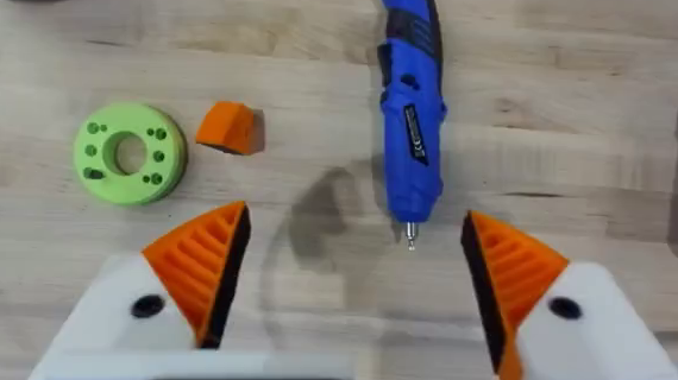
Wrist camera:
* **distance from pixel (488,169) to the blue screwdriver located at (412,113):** 3.8 inches
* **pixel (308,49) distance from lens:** 15.4 inches
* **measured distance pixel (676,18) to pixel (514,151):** 7.5 inches
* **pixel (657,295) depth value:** 15.2 inches
